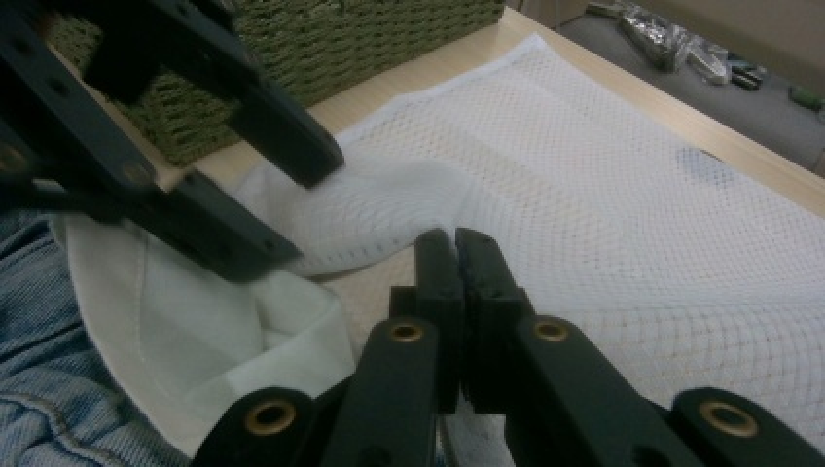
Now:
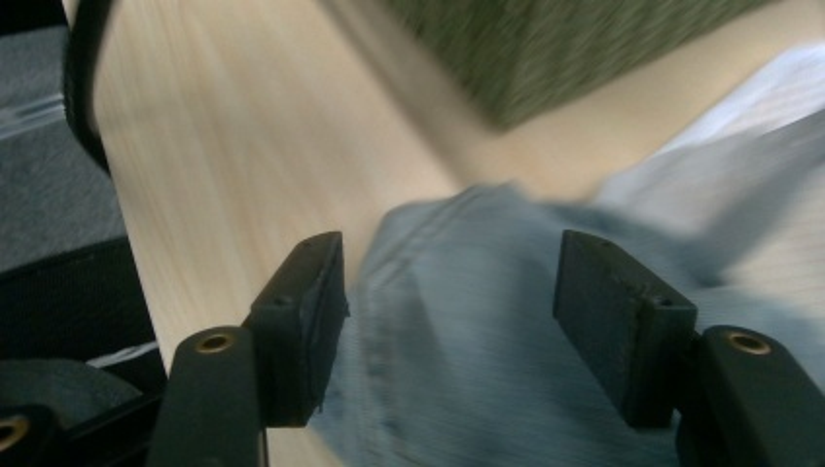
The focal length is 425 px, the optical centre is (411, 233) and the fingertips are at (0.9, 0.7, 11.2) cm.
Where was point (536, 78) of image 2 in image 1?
[183, 127]
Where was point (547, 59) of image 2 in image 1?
[184, 113]
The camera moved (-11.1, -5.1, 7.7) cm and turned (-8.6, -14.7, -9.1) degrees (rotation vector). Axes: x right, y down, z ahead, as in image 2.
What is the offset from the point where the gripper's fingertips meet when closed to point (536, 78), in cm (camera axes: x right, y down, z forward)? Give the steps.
Match in image 1: (183, 127)
Lens distortion: small
With the camera's turn undone = (183, 127) rotated by (8.6, 14.7, 9.1) degrees = (324, 44)
Shift in x = 324 - 536 = -212 px
Pixels from centre = 324 - 411 = -87 px
Depth = (focal length * move right - pixels from centre * move ahead) / shift = (425 * (-11.1) - (-87) * 7.7) / (-212) = (-4717.5 - (-669.9)) / (-212) = -4047.6 / (-212) = 19.1 cm
Right of the camera = (x - centre x) * depth / focal length = (536 - 411) * 19.1 / 425 = 5.6 cm
Down from the camera = (y - centre y) * depth / focal length = (78 - 233) * 19.1 / 425 = -7.0 cm
Offset = (right, down, depth) - fingertips = (5.6, -7.0, 19.1) - (0.9, 0.7, 11.2) = (4.7, -7.7, 7.9) cm
Would the fingertips close on that exact spot? no
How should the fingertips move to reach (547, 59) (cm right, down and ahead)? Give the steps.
Match in image 1: (184, 113)
Lens distortion: small
With the camera's turn undone = (184, 113) rotated by (8.6, 14.7, 9.1) degrees = (326, 30)
Shift in x = 326 - 547 = -221 px
Pixels from centre = 326 - 411 = -85 px
Depth = (focal length * move right - pixels from centre * move ahead) / shift = (425 * (-11.1) - (-85) * 7.7) / (-221) = (-4717.5 - (-654.5)) / (-221) = -4063 / (-221) = 18.4 cm
Right of the camera = (x - centre x) * depth / focal length = (547 - 411) * 18.4 / 425 = 5.9 cm
Down from the camera = (y - centre y) * depth / focal length = (59 - 233) * 18.4 / 425 = -7.5 cm
Offset = (right, down, depth) - fingertips = (5.9, -7.5, 18.4) - (0.9, 0.7, 11.2) = (5.0, -8.2, 7.2) cm
Would the fingertips close on that exact spot? no
